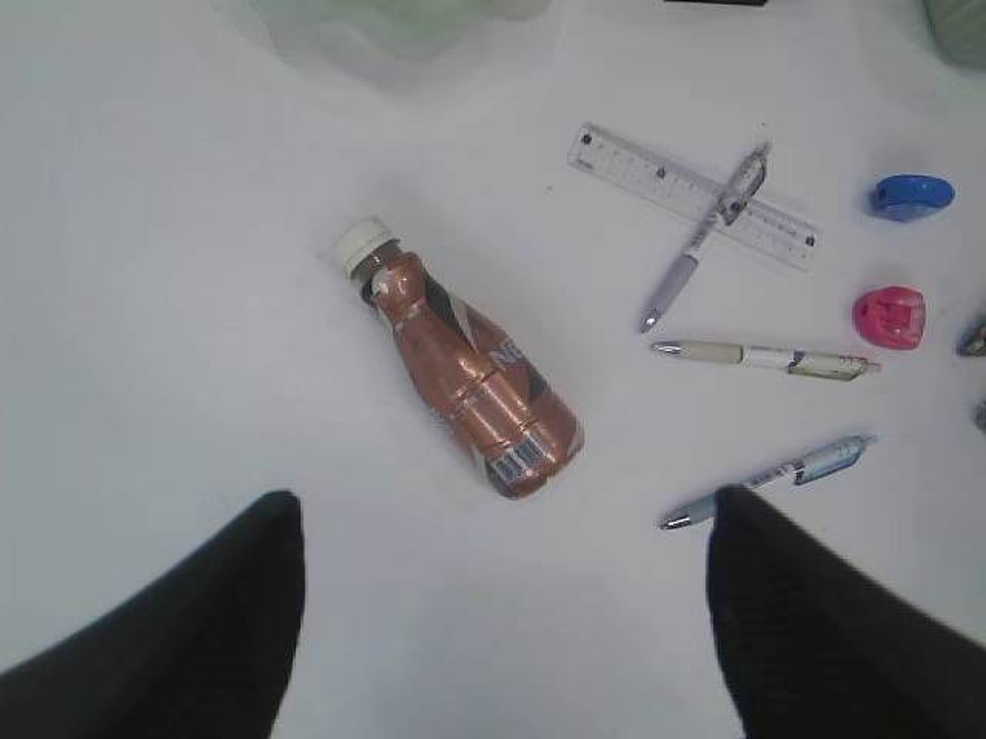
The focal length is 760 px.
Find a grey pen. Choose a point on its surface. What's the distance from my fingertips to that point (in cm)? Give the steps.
Where the fingertips would meet: pixel (508, 543), depth ≈ 12.0 cm
Grey pen: pixel (737, 193), depth ≈ 46.8 cm
Forward = object depth − fingertip depth = 46.8 − 12.0 = 34.8 cm
Right of the fingertips ≈ 14.7 cm
Down from the fingertips ≈ -12.5 cm
Straight-line distance = √(forward² + right² + down²) = √(34.8² + 14.7² + (-12.5)²) = 39.8 cm
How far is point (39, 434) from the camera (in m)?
0.39
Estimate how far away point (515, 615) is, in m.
0.42
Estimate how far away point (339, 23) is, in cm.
44.2
